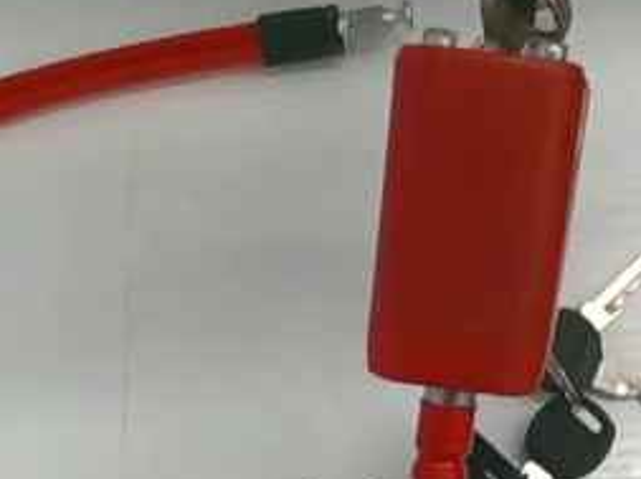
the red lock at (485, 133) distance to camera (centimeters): 8.7
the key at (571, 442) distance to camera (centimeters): 27.1
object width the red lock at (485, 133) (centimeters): 1.7
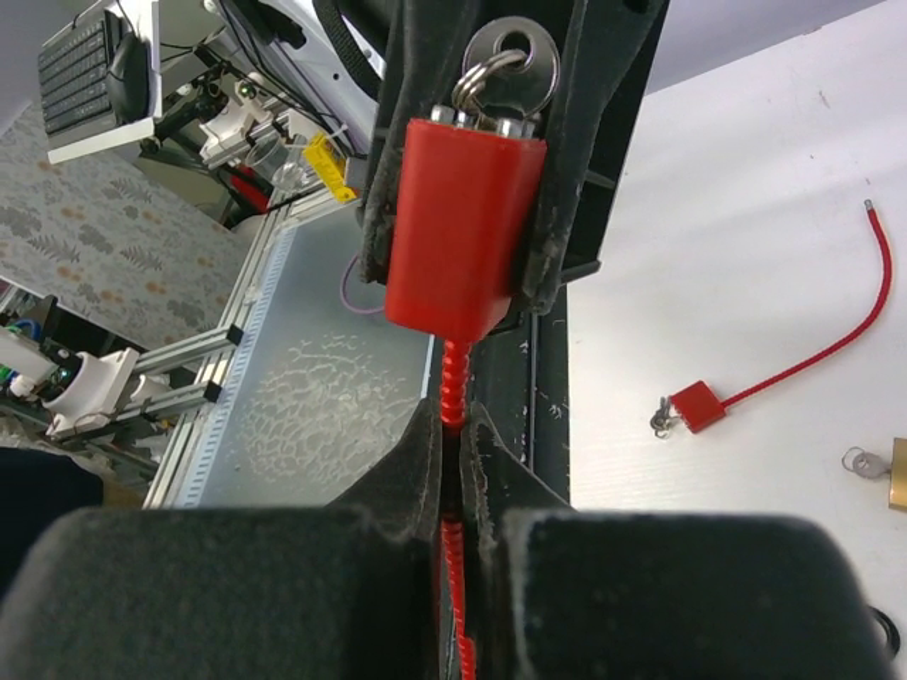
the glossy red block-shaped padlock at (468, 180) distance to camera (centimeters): 8.5
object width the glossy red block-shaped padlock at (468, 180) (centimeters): 2.0
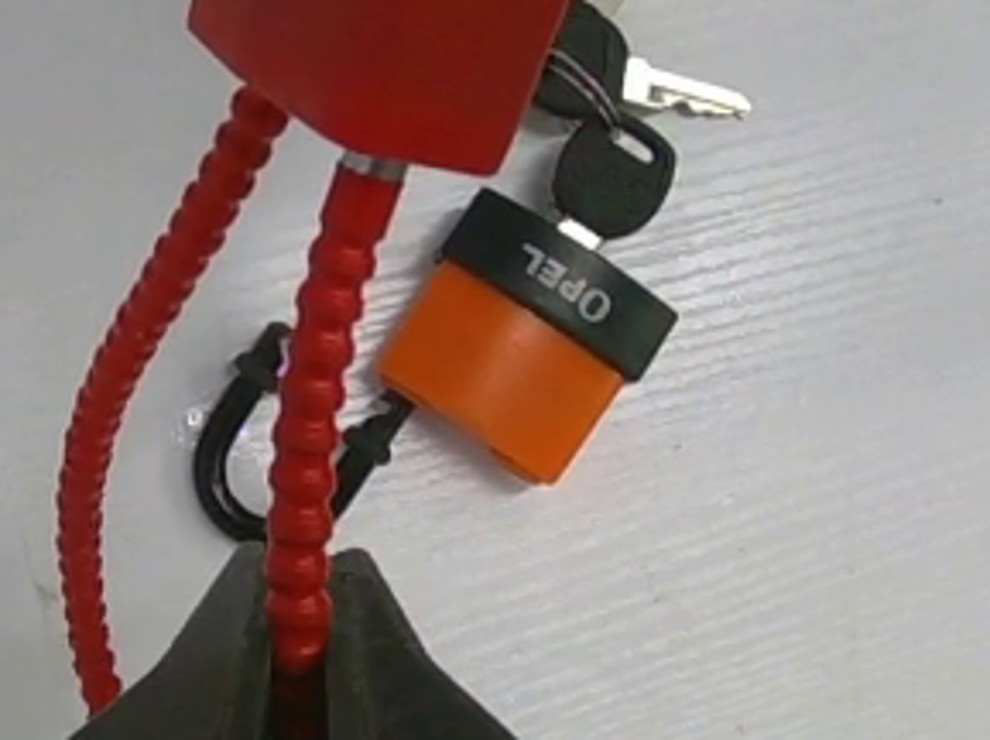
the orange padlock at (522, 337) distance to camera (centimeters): 25.1
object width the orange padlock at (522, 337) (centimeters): 4.2
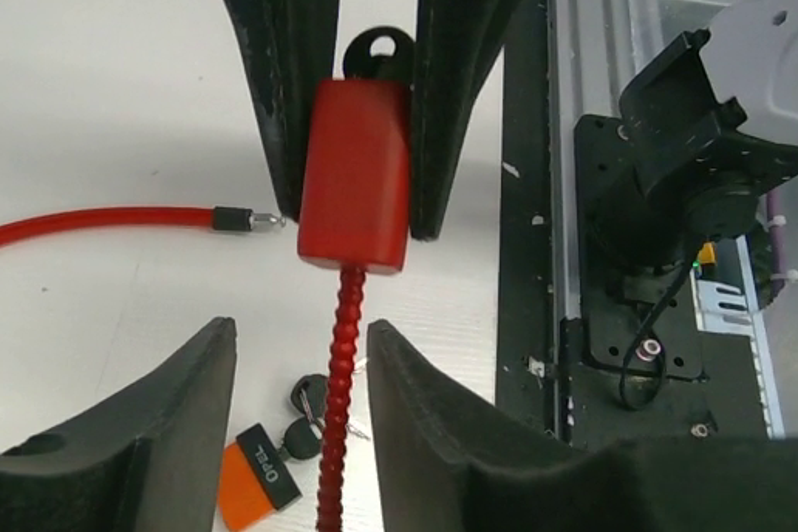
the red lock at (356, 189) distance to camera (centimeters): 9.7
